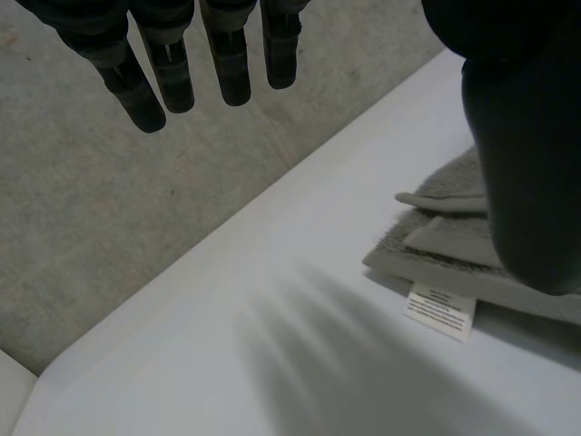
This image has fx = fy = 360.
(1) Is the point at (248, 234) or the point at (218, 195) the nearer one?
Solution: Closer: the point at (248, 234)
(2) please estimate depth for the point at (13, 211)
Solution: Roughly 53.6 cm from the viewpoint.
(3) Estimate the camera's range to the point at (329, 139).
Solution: Roughly 71.3 cm from the viewpoint.
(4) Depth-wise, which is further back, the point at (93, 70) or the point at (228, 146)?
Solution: The point at (228, 146), by depth.
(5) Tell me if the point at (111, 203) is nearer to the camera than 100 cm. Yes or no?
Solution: yes
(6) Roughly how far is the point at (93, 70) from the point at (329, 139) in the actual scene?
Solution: It comes to 42.3 cm.
